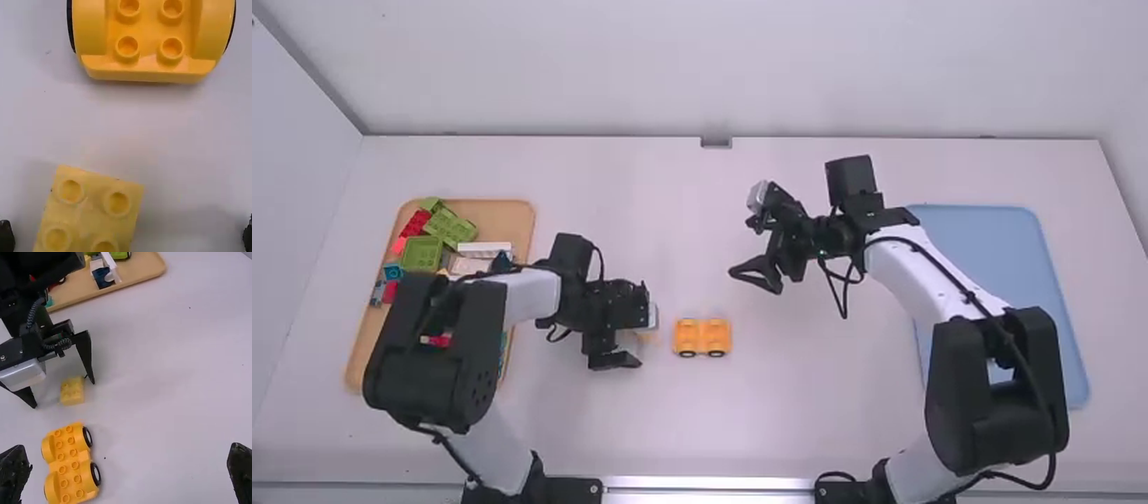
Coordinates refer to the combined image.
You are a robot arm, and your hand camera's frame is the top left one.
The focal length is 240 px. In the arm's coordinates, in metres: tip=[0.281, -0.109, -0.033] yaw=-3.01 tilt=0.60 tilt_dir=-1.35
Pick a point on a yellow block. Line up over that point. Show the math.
Yellow block: pixel (89, 231)
Where the gripper would land: (126, 233)
Offset right in the image ~ -0.012 m
Offset up in the image ~ 0.004 m
Image right, in the arm's axes = (cos(yaw), sin(yaw)) = (cos(-3.01), sin(-3.01)) = (-0.991, -0.131)
Image up, in the arm's axes = (-sin(yaw), cos(yaw)) = (0.131, -0.991)
Move = offset right * image right + offset up * image up = -0.012 * (-0.991, -0.131) + 0.004 * (0.131, -0.991) = (0.012, -0.002) m
Target = tip + move = (0.281, -0.109) + (0.012, -0.002) = (0.293, -0.111) m
Length of the move = sqrt(0.012**2 + (-0.002)**2) = 0.012 m
Lined up already (within 0.02 m)? 0.012 < 0.02, so yes
